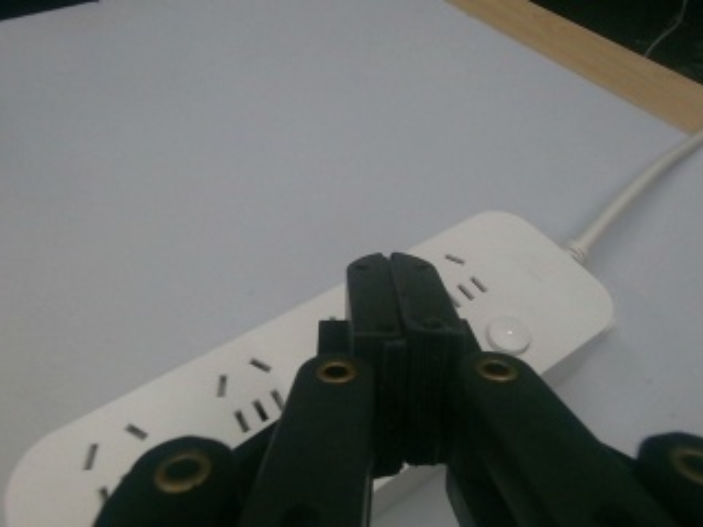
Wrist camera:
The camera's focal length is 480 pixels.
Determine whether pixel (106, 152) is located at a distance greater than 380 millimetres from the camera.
No
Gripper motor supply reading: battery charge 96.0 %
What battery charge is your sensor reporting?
96.0 %
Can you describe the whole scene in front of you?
My black gripper, with its jaws closed, is over a white power strip lying on a pale grey-blue surface. A white cable runs from the strip toward the right edge of the view. A light wooden edge and a dark area are visible at the upper right.
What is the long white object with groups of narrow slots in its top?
A power strip
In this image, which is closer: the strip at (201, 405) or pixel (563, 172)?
strip at (201, 405)
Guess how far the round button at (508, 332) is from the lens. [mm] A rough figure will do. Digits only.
167
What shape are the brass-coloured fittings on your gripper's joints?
They are ring-shaped.
